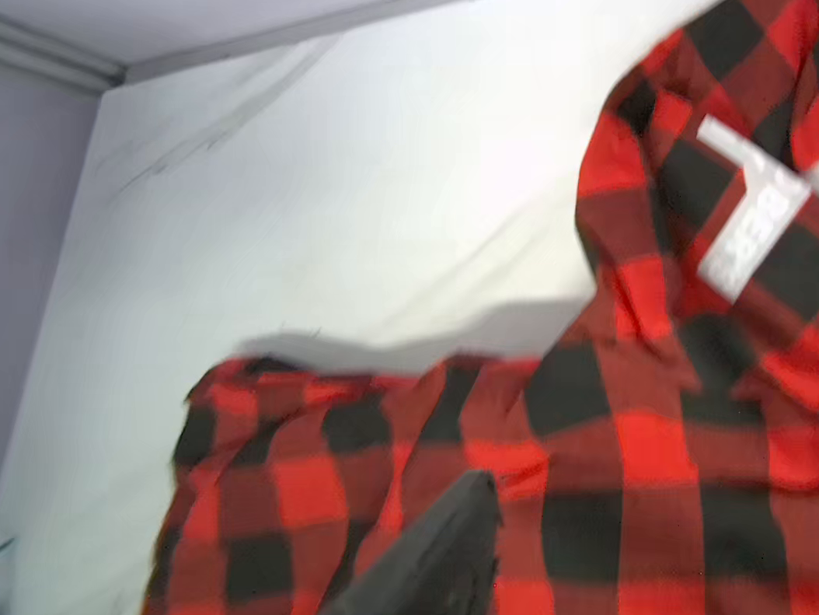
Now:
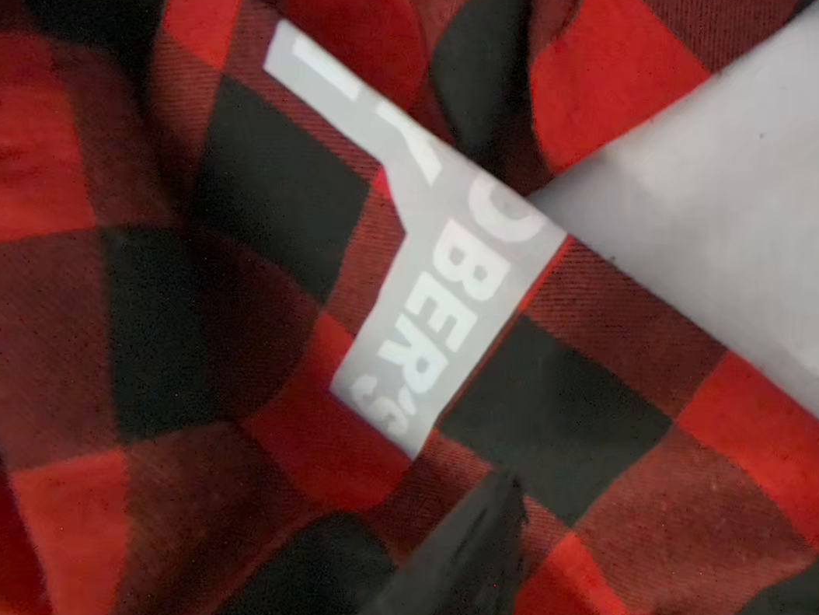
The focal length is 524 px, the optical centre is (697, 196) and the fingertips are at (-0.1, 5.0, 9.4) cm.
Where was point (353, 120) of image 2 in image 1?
[731, 150]
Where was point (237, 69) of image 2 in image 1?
[684, 134]
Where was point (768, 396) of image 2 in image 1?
out of view
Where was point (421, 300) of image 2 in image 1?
[743, 224]
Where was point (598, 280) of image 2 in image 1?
out of view
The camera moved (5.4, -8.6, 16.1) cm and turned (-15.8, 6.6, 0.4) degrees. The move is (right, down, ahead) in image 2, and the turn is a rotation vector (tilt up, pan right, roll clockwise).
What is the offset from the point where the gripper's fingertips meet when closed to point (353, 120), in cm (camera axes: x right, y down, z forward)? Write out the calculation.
In image 1: (731, 150)
Lens distortion: small
Without the rotation = (731, 150) rotated by (15.8, -6.6, -0.4) degrees = (670, -3)
Parallax in x = 670 - 353 = 317 px
Pixels from centre = 670 - 697 = -27 px
Depth = (focal length * move right - pixels from centre * move ahead) / parallax = (524 * 5.4 - (-27) * 16.1) / 317 = (2829.6 - (-434.7)) / 317 = 3264.3 / 317 = 10.3 cm
Right of the camera = (x - centre x) * depth / focal length = (353 - 697) * 10.3 / 524 = -6.8 cm
Down from the camera = (y - centre y) * depth / focal length = (120 - 196) * 10.3 / 524 = -1.5 cm
From the fingertips = (right, down, depth) - fingertips = (-6.8, -1.5, 10.3) - (-0.1, 5.0, 9.4) = (-6.7, -6.5, 0.9) cm
Between the fingers? no
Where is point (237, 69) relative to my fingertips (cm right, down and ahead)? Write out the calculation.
In image 1: (684, 134)
Lens distortion: small
Without the rotation = (684, 134) rotated by (15.8, -6.6, -0.4) degrees = (618, -23)
Parallax in x = 618 - 237 = 381 px
Pixels from centre = 618 - 697 = -79 px
Depth = (focal length * move right - pixels from centre * move ahead) / parallax = (524 * 5.4 - (-79) * 16.1) / 381 = (2829.6 - (-1271.9)) / 381 = 4101.5 / 381 = 10.8 cm
Right of the camera = (x - centre x) * depth / focal length = (237 - 697) * 10.8 / 524 = -9.5 cm
Down from the camera = (y - centre y) * depth / focal length = (69 - 196) * 10.8 / 524 = -2.6 cm
From the fingertips = (right, down, depth) - fingertips = (-9.5, -2.6, 10.8) - (-0.1, 5.0, 9.4) = (-9.4, -7.6, 1.4) cm
Between the fingers? no
